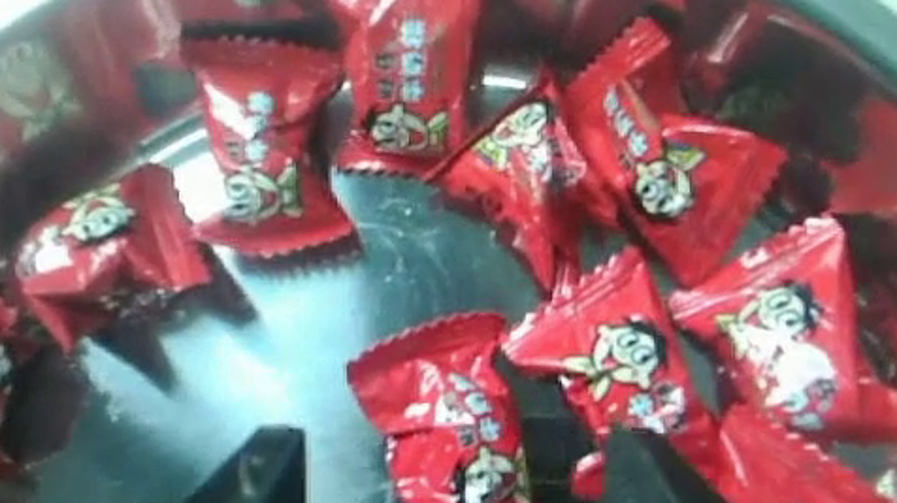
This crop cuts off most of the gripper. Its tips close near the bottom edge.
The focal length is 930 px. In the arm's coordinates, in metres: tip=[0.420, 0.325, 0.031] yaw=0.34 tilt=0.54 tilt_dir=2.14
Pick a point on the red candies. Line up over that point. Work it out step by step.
Red candies: pixel (453, 438)
Spot straight below the gripper: (480, 472)
Error right in the image ≈ -0.005 m
Error up in the image ≈ 0.006 m
Image right, in the arm's axes = (cos(yaw), sin(yaw)) = (cos(0.34), sin(0.34)) = (0.943, 0.333)
Image up, in the arm's axes = (-sin(yaw), cos(yaw)) = (-0.333, 0.943)
Move = error right × image right + error up × image up = -0.005 × (0.943, 0.333) + 0.006 × (-0.333, 0.943) = (-0.007, 0.004) m
New position = tip + move = (0.420, 0.325) + (-0.007, 0.004) = (0.413, 0.329) m
Length of the move = √((-0.007)² + 0.004²) = 0.008 m
Already lined up (within 0.02 m)? 0.008 < 0.02, so yes
